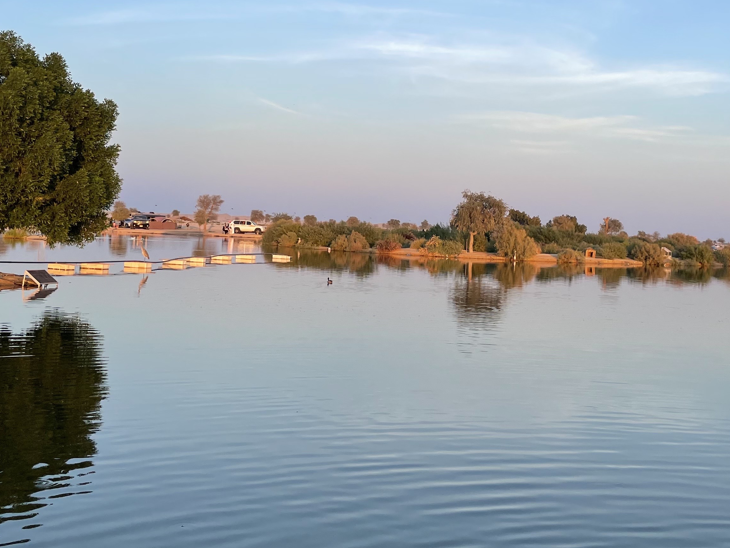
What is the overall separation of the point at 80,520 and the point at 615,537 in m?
5.77

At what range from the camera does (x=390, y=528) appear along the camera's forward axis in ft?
35.1

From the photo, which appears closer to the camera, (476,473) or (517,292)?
(476,473)

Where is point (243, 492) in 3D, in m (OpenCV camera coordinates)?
(-1.46, 2.64, 11.97)

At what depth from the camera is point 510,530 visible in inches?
424

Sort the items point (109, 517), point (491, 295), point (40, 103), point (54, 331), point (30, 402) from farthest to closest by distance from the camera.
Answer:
1. point (491, 295)
2. point (40, 103)
3. point (54, 331)
4. point (30, 402)
5. point (109, 517)

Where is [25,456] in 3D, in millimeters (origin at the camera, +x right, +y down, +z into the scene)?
(-4468, 2395, 13171)

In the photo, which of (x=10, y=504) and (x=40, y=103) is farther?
(x=40, y=103)

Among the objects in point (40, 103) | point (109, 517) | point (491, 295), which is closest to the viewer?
point (109, 517)

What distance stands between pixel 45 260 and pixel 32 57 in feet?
74.2

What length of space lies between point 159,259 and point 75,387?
4858 centimetres

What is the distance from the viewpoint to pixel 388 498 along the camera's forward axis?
1190cm

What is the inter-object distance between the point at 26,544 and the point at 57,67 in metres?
34.8

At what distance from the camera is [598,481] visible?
43.0ft

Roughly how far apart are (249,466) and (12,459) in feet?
10.0

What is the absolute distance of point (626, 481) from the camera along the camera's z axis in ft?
43.1

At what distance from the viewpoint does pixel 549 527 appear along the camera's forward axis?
1093 cm

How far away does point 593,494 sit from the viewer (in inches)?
488

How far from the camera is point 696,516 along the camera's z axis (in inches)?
456

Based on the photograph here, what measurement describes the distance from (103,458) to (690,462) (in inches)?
333

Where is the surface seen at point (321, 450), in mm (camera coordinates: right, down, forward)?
(-621, 2564, 14275)

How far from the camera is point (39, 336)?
25875 mm

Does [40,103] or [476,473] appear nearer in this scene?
[476,473]
